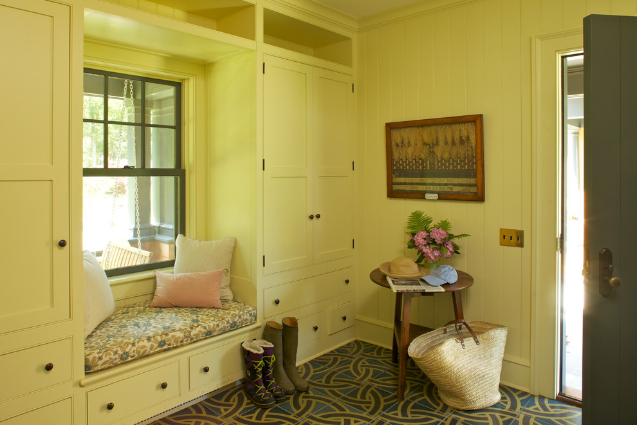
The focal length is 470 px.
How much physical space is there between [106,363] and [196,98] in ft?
6.14

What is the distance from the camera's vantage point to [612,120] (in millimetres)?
1929

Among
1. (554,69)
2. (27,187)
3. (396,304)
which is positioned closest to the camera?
(27,187)

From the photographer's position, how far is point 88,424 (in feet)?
7.64

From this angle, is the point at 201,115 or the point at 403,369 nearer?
the point at 403,369

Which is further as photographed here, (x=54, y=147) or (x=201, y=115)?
(x=201, y=115)

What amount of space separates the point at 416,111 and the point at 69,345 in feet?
8.61

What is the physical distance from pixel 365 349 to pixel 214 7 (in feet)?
8.82

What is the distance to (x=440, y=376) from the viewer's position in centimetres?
264

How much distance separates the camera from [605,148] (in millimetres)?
1935

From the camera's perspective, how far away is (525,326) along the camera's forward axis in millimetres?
2967

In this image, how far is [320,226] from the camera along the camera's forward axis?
354 cm

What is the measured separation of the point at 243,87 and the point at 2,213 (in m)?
1.62

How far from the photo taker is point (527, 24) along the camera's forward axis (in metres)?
2.87

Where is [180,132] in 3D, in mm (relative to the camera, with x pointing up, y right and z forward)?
(569, -989, 3359)

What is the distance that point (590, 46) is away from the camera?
1.93 metres

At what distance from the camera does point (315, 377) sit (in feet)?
10.4

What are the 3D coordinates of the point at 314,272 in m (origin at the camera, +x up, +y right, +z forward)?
(-0.45, -0.03, 3.51)

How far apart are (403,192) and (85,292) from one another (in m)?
2.20

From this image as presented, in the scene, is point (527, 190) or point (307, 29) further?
point (307, 29)

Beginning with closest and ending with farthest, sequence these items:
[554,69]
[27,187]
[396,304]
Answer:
[27,187] < [554,69] < [396,304]

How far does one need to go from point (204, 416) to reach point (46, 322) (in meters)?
1.02

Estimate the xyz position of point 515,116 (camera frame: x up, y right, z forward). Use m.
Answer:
(0.60, 1.24, 2.95)
